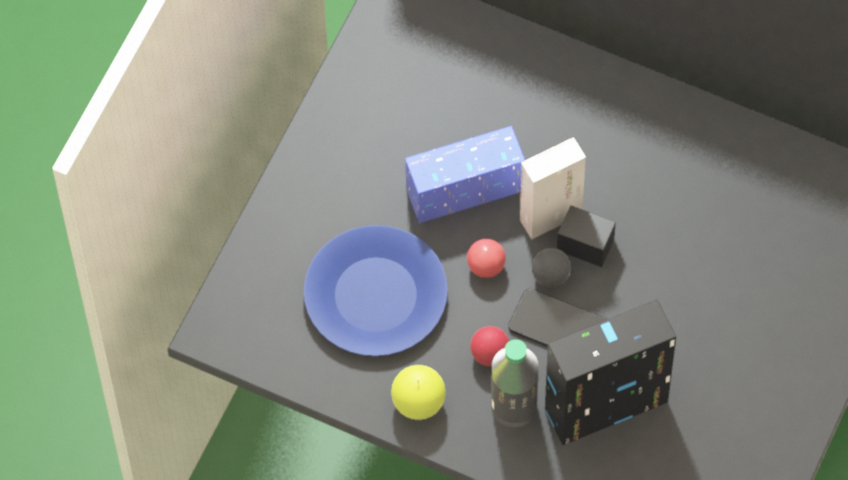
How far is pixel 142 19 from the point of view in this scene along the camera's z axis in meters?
4.941

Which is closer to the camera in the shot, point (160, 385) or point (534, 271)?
point (534, 271)

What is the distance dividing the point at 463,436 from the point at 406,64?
1.991ft

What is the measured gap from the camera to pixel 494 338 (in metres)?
5.209

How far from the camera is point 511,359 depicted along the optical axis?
5.041 meters

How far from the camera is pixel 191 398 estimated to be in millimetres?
5970

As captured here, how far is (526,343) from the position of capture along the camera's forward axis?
207.33 inches

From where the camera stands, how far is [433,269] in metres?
5.301

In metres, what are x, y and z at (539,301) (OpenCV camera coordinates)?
(0.167, 0.089, 5.286)

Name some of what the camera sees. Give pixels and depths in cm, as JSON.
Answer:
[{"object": "box", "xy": [586, 236], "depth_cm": 527.3}]

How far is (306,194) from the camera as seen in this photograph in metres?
5.373

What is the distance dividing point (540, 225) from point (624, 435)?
0.338m

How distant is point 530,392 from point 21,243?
5.003 feet

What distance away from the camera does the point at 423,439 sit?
5.203 metres

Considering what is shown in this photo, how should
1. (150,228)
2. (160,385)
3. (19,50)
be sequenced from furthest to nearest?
(19,50) > (160,385) > (150,228)

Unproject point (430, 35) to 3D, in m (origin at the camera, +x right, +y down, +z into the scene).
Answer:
(0.010, -0.307, 5.486)

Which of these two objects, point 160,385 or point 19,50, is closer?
point 160,385

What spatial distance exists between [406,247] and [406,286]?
0.059 m
